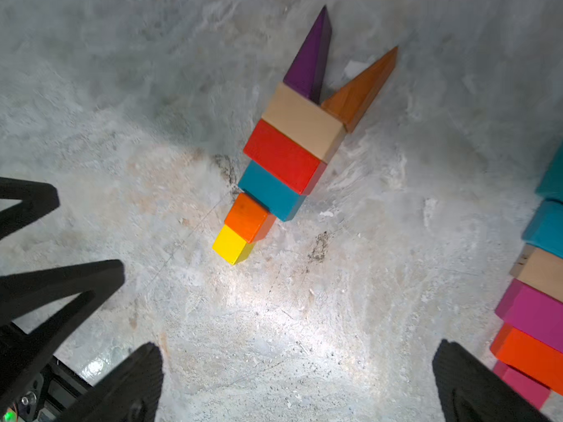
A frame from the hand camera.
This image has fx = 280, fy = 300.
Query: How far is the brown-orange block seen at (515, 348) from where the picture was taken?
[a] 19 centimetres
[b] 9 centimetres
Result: [a] 19 centimetres
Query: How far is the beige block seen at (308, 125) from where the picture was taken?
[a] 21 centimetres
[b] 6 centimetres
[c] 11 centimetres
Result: [a] 21 centimetres
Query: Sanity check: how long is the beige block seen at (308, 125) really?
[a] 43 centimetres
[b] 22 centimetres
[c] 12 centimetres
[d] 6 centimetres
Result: [d] 6 centimetres
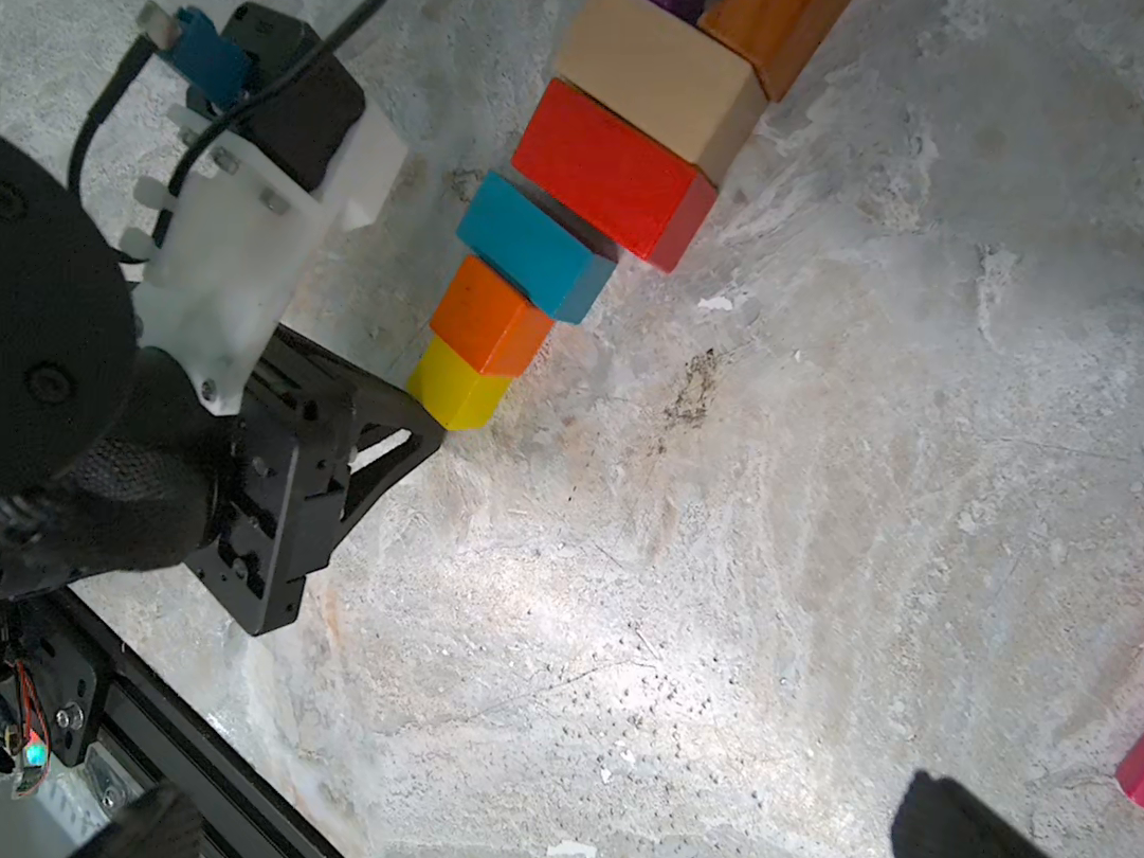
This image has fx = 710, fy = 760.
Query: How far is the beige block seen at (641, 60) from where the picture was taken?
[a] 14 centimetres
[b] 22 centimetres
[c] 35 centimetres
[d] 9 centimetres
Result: [b] 22 centimetres
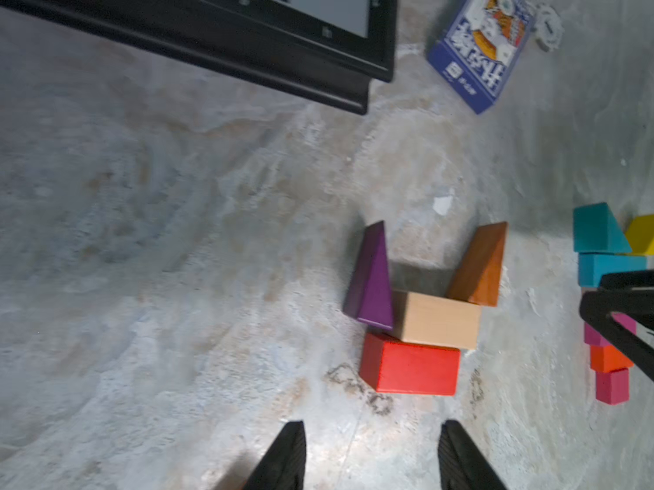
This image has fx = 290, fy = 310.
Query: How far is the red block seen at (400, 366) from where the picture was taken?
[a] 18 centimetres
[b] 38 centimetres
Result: [a] 18 centimetres
